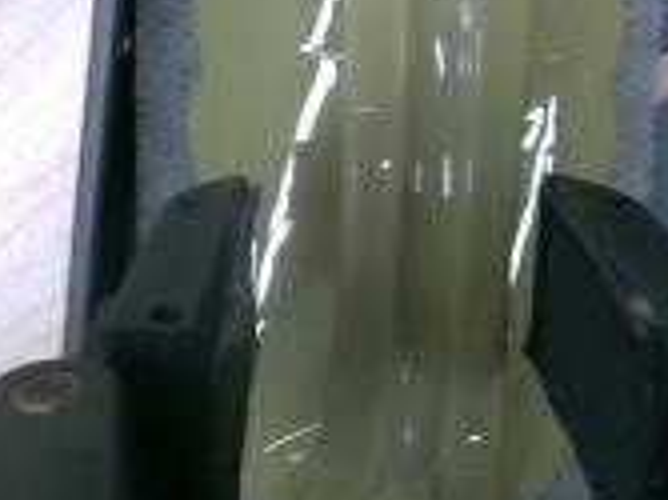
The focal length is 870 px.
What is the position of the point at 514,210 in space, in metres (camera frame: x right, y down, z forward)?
(0.020, -0.005, 0.100)

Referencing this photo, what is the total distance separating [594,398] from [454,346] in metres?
0.020

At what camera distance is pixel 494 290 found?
3.97 inches

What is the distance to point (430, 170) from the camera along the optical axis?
0.097m

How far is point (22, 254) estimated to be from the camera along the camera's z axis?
0.159 meters

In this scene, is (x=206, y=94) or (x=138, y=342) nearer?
(x=138, y=342)

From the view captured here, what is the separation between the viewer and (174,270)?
0.267 feet

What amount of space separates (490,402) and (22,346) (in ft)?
0.314

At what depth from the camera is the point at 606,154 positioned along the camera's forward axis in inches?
4.46

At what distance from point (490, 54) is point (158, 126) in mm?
50

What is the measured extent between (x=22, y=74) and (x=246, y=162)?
69 millimetres

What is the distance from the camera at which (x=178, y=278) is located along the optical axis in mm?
80

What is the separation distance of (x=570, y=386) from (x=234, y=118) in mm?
49

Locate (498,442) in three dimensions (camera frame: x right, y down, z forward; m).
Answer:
(0.020, 0.024, 0.111)

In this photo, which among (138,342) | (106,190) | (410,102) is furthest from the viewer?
(106,190)

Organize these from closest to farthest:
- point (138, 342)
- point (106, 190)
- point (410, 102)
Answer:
point (138, 342)
point (410, 102)
point (106, 190)

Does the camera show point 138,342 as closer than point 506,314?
Yes

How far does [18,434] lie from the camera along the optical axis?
6.5 cm

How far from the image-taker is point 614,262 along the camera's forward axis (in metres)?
0.082

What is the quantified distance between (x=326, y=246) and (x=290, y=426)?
2.7 cm

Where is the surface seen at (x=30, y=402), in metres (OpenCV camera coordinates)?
(-0.024, 0.012, 0.068)

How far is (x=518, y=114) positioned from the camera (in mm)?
97

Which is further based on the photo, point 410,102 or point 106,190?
point 106,190
